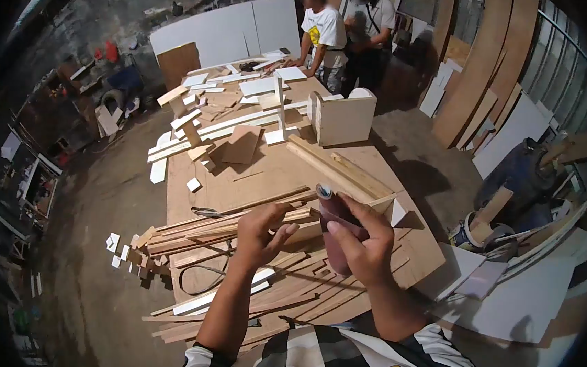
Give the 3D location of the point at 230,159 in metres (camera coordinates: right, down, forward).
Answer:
(-0.346, -0.133, 1.120)

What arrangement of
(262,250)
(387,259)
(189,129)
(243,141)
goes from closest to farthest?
1. (387,259)
2. (262,250)
3. (189,129)
4. (243,141)

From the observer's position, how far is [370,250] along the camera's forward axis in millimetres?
263

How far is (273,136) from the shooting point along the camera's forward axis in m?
1.202

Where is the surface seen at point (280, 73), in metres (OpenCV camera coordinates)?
(-0.062, -0.518, 0.899)

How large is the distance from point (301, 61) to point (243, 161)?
48.27 inches

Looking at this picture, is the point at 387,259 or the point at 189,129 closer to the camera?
the point at 387,259

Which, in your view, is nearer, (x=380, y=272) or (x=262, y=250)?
(x=380, y=272)

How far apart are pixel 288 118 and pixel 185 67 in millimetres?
2524

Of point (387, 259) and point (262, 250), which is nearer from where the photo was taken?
point (387, 259)

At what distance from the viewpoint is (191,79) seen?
1741mm

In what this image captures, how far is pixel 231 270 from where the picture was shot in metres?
0.344

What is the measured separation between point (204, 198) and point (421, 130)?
2.518 m

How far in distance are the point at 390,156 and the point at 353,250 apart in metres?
2.056

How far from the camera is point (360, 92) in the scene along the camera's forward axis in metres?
0.983

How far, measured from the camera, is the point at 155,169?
1155 mm

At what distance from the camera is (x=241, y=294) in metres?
0.342

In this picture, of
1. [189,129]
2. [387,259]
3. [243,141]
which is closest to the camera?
[387,259]

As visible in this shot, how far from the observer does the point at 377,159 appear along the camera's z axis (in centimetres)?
109.3

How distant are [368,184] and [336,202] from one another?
2.381 feet

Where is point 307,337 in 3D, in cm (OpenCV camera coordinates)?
(3.2, 35.0, 38.3)

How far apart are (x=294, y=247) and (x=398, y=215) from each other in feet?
1.485

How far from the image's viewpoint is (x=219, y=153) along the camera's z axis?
3.741 feet
